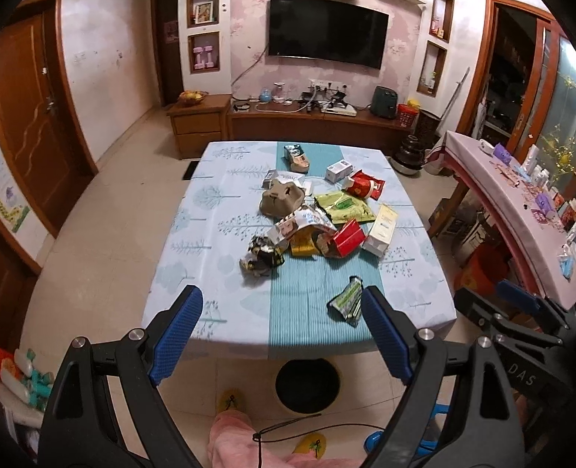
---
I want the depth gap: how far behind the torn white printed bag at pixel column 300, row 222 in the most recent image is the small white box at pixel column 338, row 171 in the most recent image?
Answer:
Around 17.0 cm deeper.
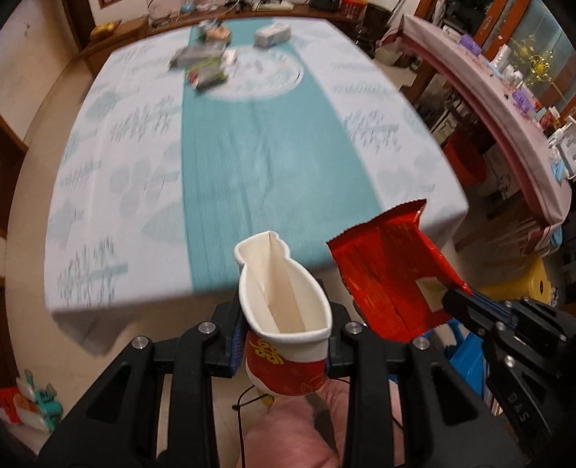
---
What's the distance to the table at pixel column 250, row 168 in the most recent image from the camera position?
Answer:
24.3 cm from the camera.
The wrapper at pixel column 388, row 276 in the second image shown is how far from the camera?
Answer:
Somewhere near 16.3 cm.
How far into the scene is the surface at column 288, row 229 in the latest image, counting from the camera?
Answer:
The depth is 22.5 cm.
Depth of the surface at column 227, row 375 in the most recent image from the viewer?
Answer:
Looks like 6.4 cm.
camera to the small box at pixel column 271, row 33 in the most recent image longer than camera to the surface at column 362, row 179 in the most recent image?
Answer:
yep
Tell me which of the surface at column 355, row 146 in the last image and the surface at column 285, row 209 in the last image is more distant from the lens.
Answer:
My answer is the surface at column 355, row 146 in the last image.
